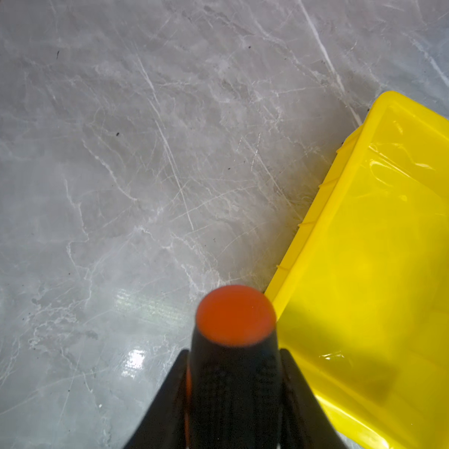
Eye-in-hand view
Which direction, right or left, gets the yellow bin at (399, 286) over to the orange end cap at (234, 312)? left
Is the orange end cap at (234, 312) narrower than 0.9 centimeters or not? nope
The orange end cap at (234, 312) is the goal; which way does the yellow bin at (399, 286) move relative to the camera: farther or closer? closer
